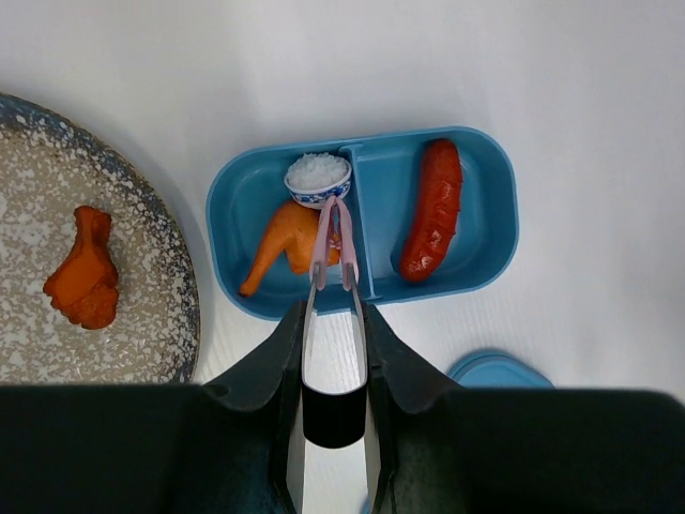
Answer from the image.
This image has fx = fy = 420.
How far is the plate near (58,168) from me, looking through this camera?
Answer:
0.255 meters
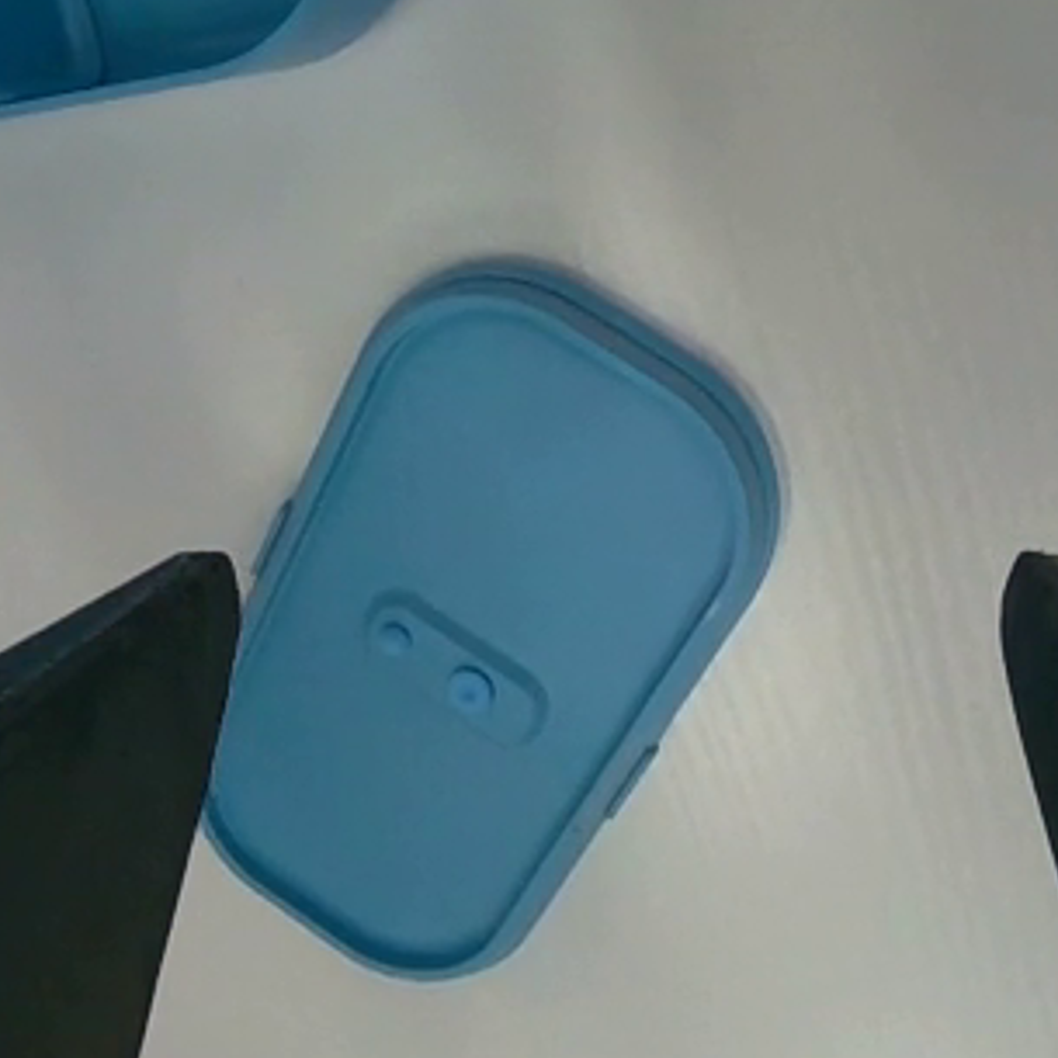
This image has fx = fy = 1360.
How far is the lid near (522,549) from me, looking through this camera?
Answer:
0.301 meters
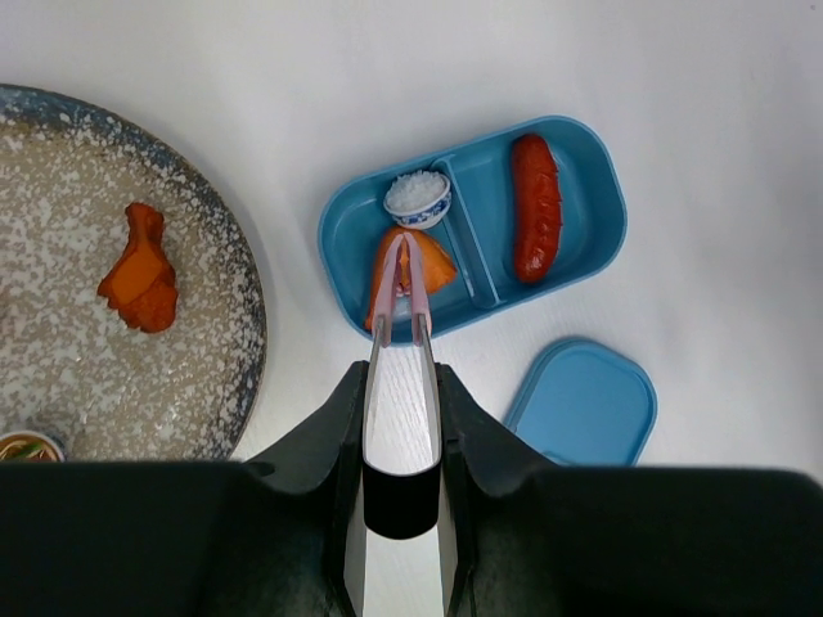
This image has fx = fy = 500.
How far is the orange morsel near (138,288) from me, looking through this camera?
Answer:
0.272 meters
